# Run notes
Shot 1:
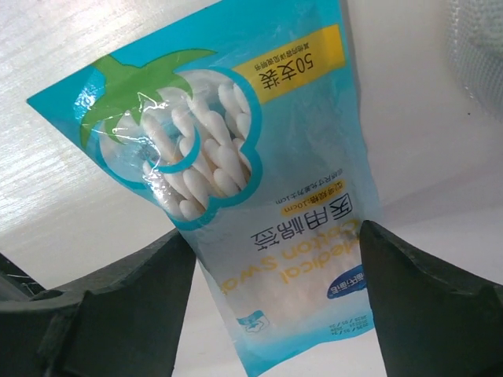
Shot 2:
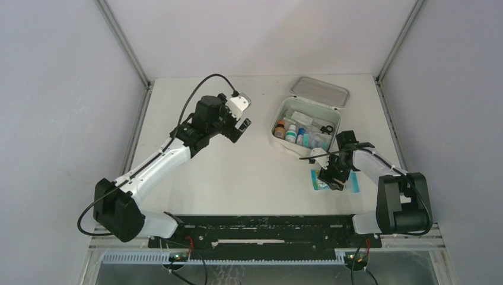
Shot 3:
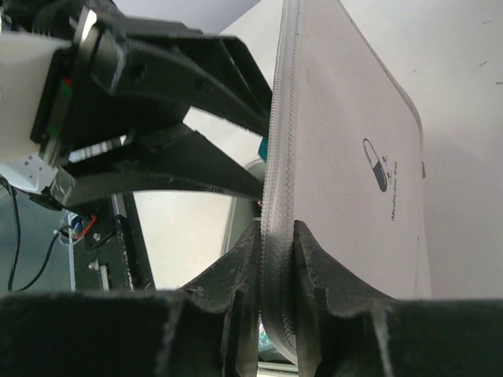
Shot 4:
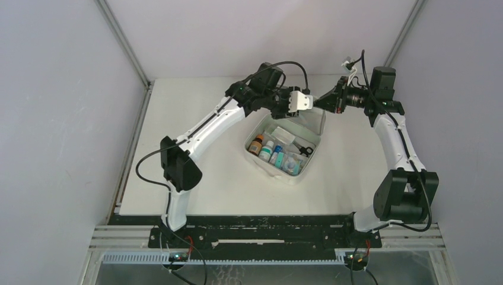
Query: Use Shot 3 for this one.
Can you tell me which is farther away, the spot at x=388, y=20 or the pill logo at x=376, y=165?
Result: The spot at x=388, y=20
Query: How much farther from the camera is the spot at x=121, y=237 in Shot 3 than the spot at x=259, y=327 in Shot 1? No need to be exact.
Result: 49 centimetres
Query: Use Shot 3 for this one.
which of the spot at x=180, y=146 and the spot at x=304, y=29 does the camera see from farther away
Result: The spot at x=180, y=146
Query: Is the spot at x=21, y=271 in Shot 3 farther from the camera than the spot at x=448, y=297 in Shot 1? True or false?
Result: True
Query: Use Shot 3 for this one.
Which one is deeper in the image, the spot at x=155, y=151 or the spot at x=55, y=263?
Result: The spot at x=55, y=263
